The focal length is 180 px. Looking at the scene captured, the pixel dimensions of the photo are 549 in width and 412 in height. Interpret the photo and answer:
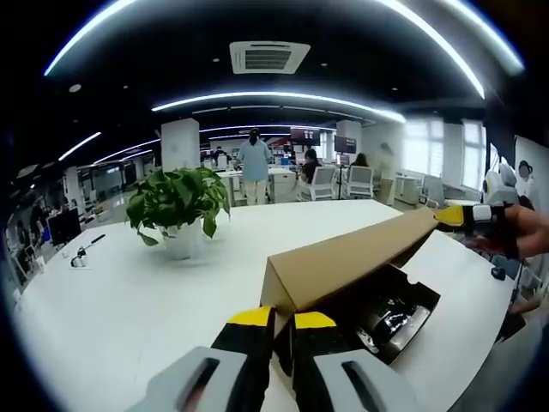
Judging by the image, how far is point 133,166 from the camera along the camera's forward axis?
3925 millimetres

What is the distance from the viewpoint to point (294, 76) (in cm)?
268.9

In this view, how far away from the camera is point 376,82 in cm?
249.6

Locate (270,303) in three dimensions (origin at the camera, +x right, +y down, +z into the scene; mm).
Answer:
(-9, 58, 122)

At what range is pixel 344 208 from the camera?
1.022m

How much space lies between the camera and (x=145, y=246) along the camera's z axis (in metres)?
0.594

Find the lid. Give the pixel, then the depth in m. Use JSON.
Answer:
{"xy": [343, 257], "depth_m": 0.126}

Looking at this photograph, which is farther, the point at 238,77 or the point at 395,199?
the point at 395,199

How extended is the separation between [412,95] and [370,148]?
2.523 m

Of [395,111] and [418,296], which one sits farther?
[395,111]

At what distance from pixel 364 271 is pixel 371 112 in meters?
5.406

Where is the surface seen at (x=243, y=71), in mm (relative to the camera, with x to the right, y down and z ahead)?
(-580, -2218, 1902)

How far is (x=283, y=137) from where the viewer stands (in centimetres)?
548.3

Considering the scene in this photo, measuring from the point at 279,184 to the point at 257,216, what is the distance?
2.309 metres

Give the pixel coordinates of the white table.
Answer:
(111,291)

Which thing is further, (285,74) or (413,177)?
(413,177)

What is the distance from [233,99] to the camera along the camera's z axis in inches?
144.51

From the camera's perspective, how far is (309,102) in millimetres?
4000

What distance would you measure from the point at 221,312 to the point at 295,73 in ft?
12.423
